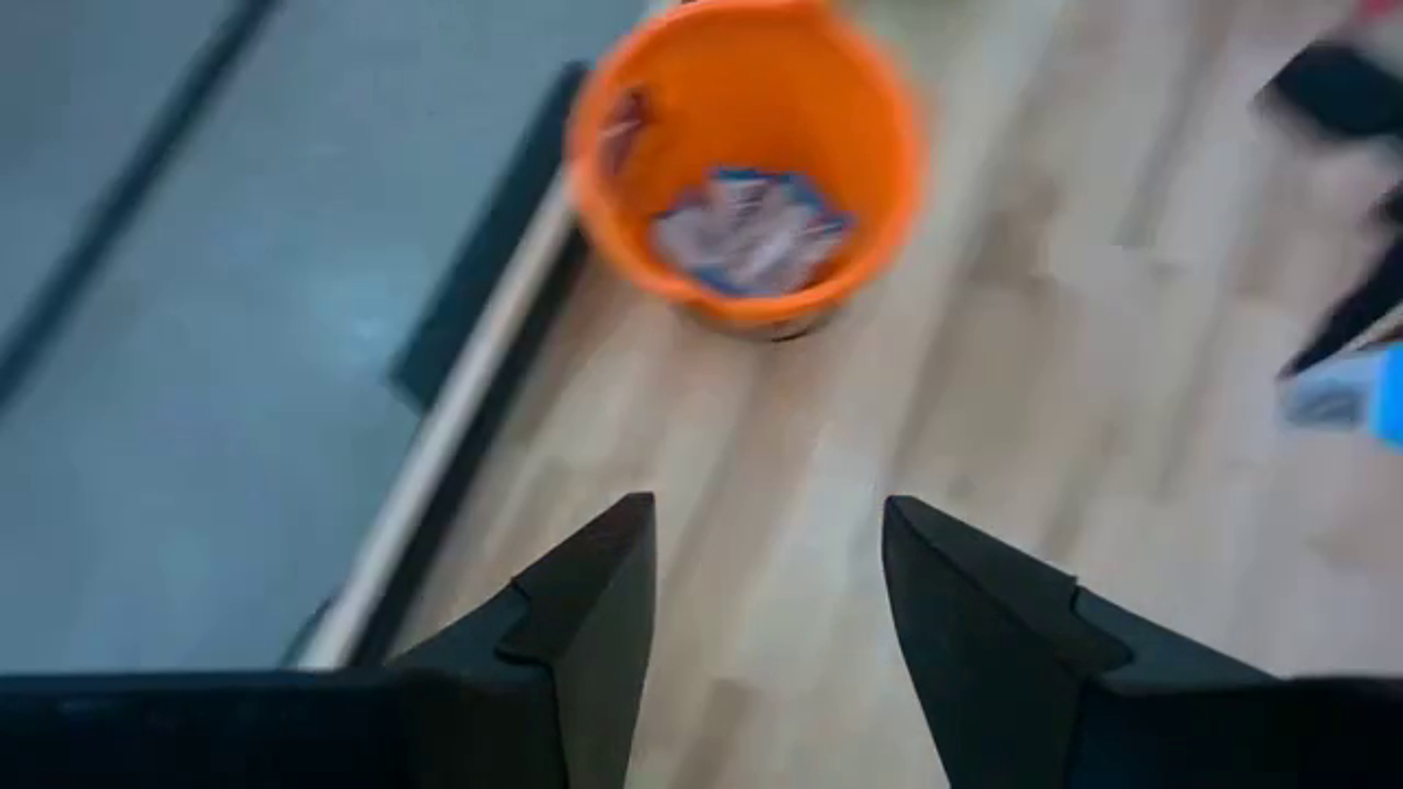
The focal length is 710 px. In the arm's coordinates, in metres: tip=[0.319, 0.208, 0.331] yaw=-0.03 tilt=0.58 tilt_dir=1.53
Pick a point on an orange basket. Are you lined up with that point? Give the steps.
Orange basket: pixel (748, 84)
Spot straight below the gripper: (724, 556)
Error right in the image: about 0.014 m
Error up in the image: about 0.258 m
Image right, in the arm's axes = (cos(yaw), sin(yaw)) = (cos(-0.03), sin(-0.03)) = (1.000, -0.030)
Image up, in the arm's axes = (-sin(yaw), cos(yaw)) = (0.030, 1.000)
Move = error right * image right + error up * image up = 0.014 * (1.000, -0.030) + 0.258 * (0.030, 1.000) = (0.022, 0.258) m
Goal = tip + move = (0.319, 0.208) + (0.022, 0.258) = (0.341, 0.466) m
Distance to move = sqrt(0.022^2 + 0.258^2) = 0.259 m
Lined up (within 0.02 m)? 0.259 >= 0.02, so no
